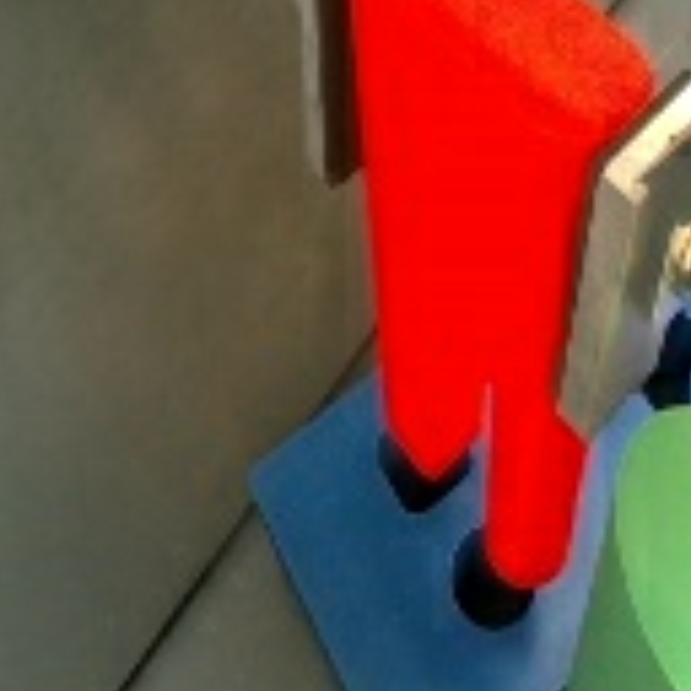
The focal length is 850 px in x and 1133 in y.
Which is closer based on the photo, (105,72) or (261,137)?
(105,72)

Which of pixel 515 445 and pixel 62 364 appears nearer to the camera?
pixel 515 445

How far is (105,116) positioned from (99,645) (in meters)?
0.119

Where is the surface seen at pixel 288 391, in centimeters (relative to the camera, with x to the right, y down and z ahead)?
(-1.9, 1.2, 29.0)

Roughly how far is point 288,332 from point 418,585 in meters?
0.095

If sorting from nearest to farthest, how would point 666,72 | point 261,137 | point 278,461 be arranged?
1. point 278,461
2. point 261,137
3. point 666,72

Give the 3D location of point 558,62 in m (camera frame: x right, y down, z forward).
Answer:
(0.030, -0.030, 0.119)

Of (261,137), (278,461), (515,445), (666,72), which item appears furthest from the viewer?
(666,72)

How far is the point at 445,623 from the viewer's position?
213 mm

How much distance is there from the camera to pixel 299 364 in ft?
0.956

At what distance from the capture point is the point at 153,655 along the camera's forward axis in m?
0.272

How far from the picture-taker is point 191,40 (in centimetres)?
27.3

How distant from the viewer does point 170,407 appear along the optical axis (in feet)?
0.884

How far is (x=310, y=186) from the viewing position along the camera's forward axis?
293 millimetres

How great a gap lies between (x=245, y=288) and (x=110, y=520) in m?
0.069

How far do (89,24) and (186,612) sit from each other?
0.139 meters

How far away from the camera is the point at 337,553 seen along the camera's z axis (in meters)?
0.226

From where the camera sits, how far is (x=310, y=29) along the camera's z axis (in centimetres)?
14.6

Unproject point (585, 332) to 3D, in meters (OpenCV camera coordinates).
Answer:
(0.035, -0.001, 0.121)

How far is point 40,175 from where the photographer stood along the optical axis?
0.826 ft

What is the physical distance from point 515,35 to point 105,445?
0.177 metres

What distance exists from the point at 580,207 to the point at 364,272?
0.622ft

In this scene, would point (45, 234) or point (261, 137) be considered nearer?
point (45, 234)
